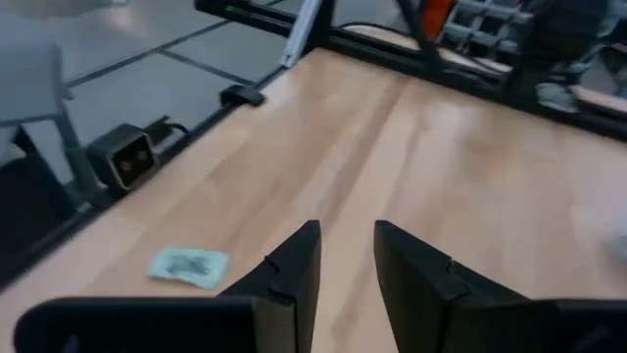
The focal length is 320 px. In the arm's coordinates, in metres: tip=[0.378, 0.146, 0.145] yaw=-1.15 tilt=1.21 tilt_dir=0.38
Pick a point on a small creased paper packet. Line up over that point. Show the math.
Small creased paper packet: at (197, 266)
Where the gripper would land: below the image
Gap right in the image ≈ -0.087 m
Gap up in the image ≈ 0.072 m
Image right, in the arm's axes = (cos(yaw), sin(yaw)) = (cos(-1.15), sin(-1.15)) = (0.408, -0.913)
Image up, in the arm's axes = (-sin(yaw), cos(yaw)) = (0.913, 0.408)
Move = gap right × image right + gap up × image up = -0.087 × (0.408, -0.913) + 0.072 × (0.913, 0.408) = (0.030, 0.109) m
Target = tip + move = (0.378, 0.146) + (0.030, 0.109) = (0.408, 0.255) m
Length of the move = √(0.030² + 0.109²) = 0.113 m
Lined up before moving (within 0.02 m)? 0.113 ≥ 0.02, so no
